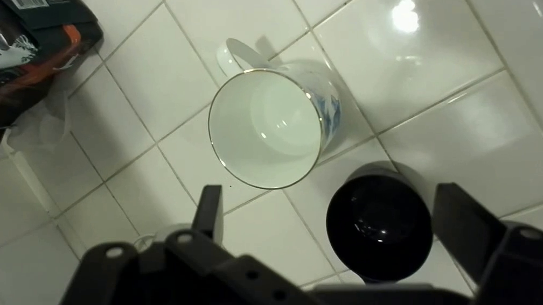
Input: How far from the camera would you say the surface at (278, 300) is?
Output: 0.083 m or so.
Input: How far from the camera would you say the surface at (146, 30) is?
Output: 0.431 m or so.
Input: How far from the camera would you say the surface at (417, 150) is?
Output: 0.355 m or so.
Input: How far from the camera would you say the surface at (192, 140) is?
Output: 0.456 m or so.
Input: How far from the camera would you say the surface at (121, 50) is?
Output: 0.453 m or so.
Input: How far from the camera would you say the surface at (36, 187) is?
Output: 0.591 m or so.
